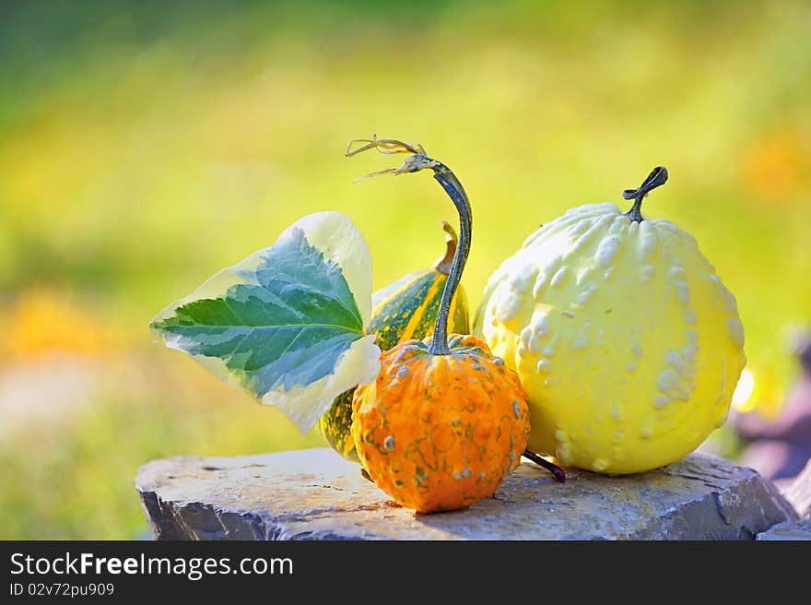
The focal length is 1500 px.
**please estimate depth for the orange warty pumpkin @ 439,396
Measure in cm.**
61.1 cm

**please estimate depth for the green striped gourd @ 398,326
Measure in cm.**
69.0 cm

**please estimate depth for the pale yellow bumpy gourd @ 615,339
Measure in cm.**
64.1 cm

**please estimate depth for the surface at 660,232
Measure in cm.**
66.5 cm

